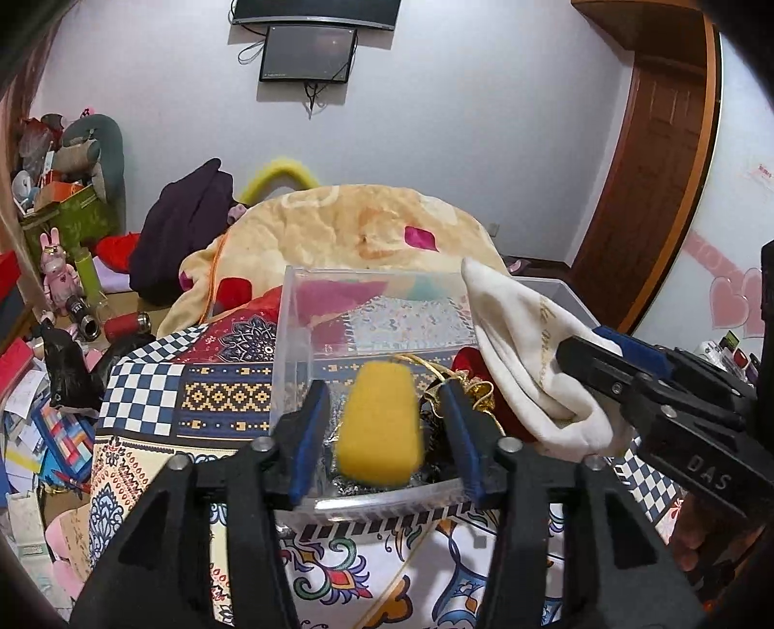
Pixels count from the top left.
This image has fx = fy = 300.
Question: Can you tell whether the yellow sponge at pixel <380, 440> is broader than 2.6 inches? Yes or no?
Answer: no

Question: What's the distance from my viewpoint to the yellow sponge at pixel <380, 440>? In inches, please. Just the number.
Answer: 4.7

